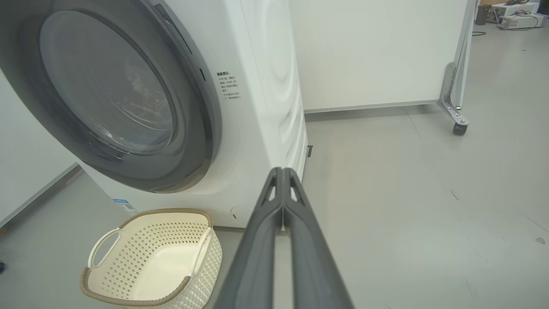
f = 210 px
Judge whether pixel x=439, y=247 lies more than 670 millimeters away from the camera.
No
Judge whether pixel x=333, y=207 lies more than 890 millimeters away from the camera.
No
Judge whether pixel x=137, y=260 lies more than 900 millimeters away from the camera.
No
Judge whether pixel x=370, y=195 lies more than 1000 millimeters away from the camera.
No
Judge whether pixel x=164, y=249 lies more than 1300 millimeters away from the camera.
No
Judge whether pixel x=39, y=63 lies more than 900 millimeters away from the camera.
No
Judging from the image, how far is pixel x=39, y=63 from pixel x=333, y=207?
760 millimeters
